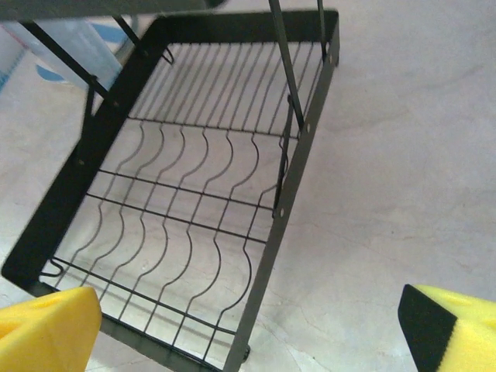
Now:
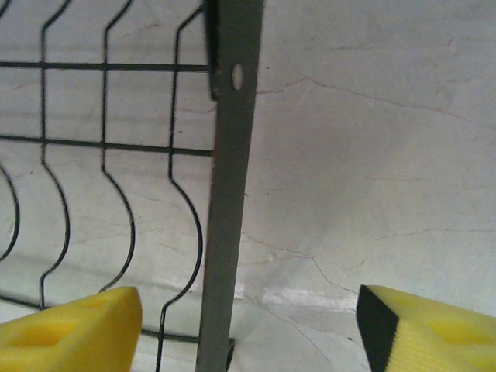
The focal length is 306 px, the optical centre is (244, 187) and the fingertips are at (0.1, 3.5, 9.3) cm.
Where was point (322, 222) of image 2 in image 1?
[308, 288]
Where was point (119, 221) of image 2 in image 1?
[206, 271]
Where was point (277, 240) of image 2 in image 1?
[284, 294]
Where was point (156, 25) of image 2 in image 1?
[250, 188]
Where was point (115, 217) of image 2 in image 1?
[205, 268]
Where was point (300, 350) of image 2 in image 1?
[285, 361]
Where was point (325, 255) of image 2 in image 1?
[307, 306]
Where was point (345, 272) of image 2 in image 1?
[316, 317]
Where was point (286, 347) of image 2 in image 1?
[277, 358]
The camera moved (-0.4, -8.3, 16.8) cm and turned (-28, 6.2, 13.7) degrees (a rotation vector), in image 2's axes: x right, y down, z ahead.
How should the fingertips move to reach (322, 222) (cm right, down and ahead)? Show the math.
In image 1: (308, 288)
Lens distortion: small
Corrected for the turn = (308, 288) rotated by (28, -6.2, -13.7) degrees = (276, 122)
Parallax in y = 122 - 222 = -100 px
Pixels from centre = 122 - 187 = -65 px
Depth = (focal length * move down - pixels from centre * move ahead) / parallax = (306 * (-8.3) - (-65) * 16.8) / (-100) = (-2539.8 - (-1092)) / (-100) = -1447.8 / (-100) = 14.5 cm
Right of the camera = (x - centre x) * depth / focal length = (322 - 244) * 14.5 / 306 = 3.7 cm
Down from the camera = (y - centre y) * depth / focal length = (222 - 187) * 14.5 / 306 = 1.7 cm
From the fingertips = (right, down, depth) - fingertips = (3.7, 1.7, 14.5) - (0.1, 3.5, 9.3) = (3.6, -1.8, 5.2) cm
Would closing now pinch that exact spot? no
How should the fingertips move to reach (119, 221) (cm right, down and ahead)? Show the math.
In image 1: (206, 271)
Lens distortion: small
Corrected for the turn = (206, 271) rotated by (28, -6.2, -13.7) degrees = (176, 131)
Parallax in y = 131 - 221 = -90 px
Pixels from centre = 131 - 187 = -56 px
Depth = (focal length * move down - pixels from centre * move ahead) / parallax = (306 * (-8.3) - (-56) * 16.8) / (-90) = (-2539.8 - (-940.8)) / (-90) = -1599 / (-90) = 17.8 cm
Right of the camera = (x - centre x) * depth / focal length = (119 - 244) * 17.8 / 306 = -7.3 cm
Down from the camera = (y - centre y) * depth / focal length = (221 - 187) * 17.8 / 306 = 2.0 cm
From the fingertips = (right, down, depth) - fingertips = (-7.3, 2.0, 17.8) - (0.1, 3.5, 9.3) = (-7.4, -1.5, 8.5) cm
Would closing now pinch that exact spot? no
